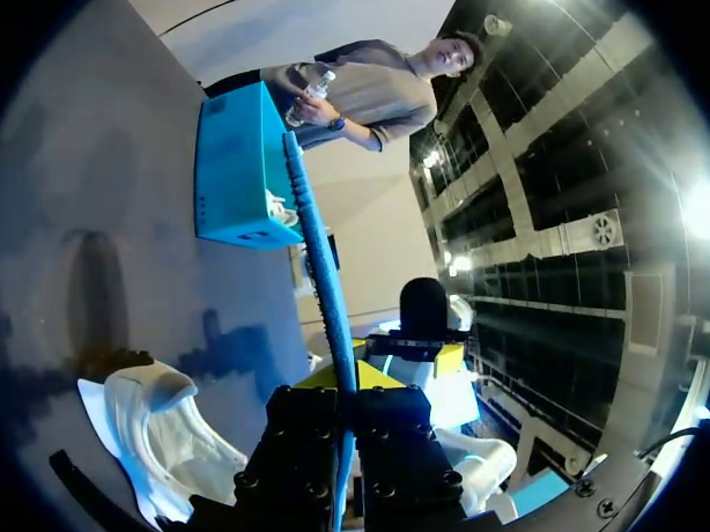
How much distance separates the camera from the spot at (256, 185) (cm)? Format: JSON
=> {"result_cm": 35}
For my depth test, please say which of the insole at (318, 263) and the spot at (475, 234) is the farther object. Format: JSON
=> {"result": "spot at (475, 234)"}
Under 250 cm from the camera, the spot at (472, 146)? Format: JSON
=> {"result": false}
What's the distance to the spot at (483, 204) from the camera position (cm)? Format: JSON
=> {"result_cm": 460}
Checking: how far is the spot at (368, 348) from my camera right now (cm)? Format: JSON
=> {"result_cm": 28}
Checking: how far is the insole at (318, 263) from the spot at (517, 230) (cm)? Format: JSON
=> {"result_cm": 478}
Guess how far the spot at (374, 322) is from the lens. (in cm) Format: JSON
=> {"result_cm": 237}
